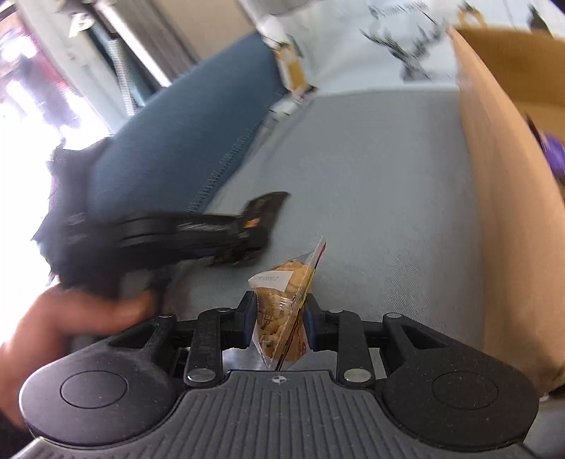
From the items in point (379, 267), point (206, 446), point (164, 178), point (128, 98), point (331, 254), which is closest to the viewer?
point (206, 446)

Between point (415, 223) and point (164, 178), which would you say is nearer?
point (415, 223)

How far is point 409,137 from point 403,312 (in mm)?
227

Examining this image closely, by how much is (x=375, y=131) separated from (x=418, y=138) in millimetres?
64

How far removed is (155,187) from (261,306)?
225 millimetres

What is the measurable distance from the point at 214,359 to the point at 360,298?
0.530 ft

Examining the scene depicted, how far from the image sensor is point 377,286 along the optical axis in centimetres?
20.3

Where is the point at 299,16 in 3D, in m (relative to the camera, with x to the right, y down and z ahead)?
(0.042, -0.495, 0.435)

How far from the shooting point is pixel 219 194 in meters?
0.356

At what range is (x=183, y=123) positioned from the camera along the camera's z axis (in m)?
0.309

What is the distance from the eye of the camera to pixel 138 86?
0.638 m

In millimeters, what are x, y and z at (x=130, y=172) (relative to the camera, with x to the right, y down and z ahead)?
(-170, -73, 256)

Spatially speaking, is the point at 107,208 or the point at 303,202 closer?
the point at 107,208

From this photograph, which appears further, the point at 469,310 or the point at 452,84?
the point at 452,84

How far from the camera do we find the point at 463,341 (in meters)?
0.145

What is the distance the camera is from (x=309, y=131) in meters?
0.388

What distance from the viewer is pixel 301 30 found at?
459 mm

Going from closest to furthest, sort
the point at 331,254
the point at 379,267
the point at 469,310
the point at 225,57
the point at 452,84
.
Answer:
1. the point at 469,310
2. the point at 379,267
3. the point at 331,254
4. the point at 452,84
5. the point at 225,57

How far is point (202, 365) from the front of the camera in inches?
2.41

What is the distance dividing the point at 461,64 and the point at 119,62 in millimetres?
799

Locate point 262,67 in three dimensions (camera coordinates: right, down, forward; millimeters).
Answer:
(-36, -323, 426)

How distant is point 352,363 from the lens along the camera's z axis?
6.2cm

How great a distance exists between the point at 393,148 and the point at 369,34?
0.329 m
